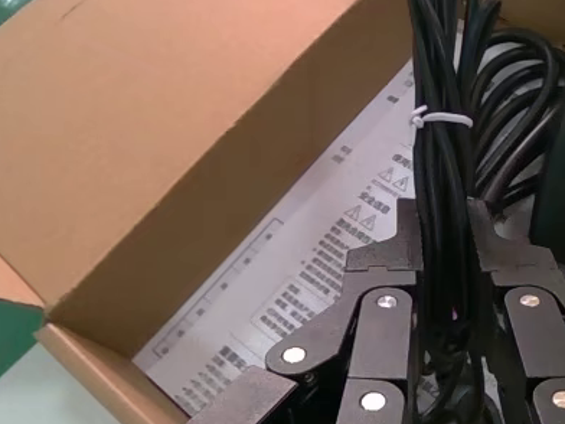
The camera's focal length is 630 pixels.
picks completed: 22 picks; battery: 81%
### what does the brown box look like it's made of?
It looks like cardboard.

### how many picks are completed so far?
22 picks are completed.

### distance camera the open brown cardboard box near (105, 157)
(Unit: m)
0.277

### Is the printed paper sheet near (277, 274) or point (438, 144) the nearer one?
point (438, 144)

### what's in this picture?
A dark gripper is at a tied bundle of black cables over an open brown box with a printed white sheet inside.

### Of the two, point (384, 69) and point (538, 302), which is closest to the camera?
point (538, 302)

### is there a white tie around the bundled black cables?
Yes, a white tie is wrapped around the black cables.

